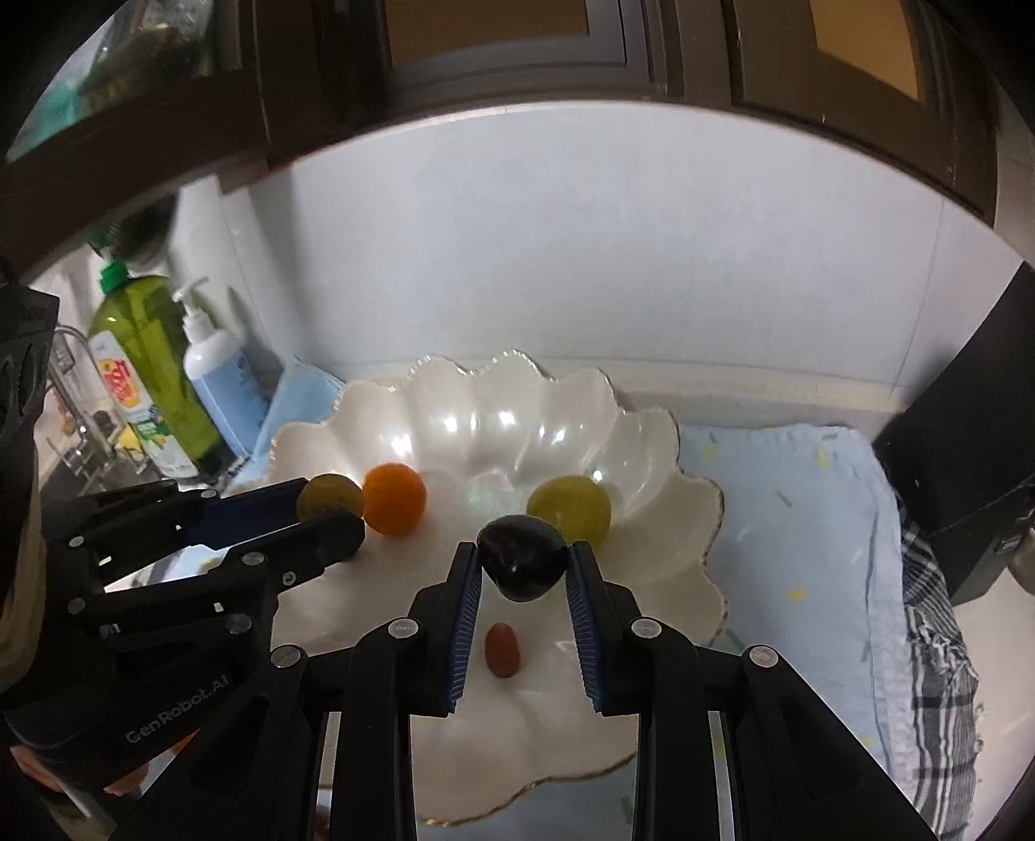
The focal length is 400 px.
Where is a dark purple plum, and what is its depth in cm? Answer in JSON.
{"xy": [522, 565], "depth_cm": 11.0}
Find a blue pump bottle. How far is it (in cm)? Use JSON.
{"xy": [217, 369], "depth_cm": 26.6}
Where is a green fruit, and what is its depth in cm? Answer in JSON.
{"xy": [569, 508], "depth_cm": 20.6}
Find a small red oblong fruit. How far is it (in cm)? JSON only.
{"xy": [503, 647], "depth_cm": 17.9}
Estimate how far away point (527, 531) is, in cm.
11.7
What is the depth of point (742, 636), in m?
0.180
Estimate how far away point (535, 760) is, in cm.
11.6
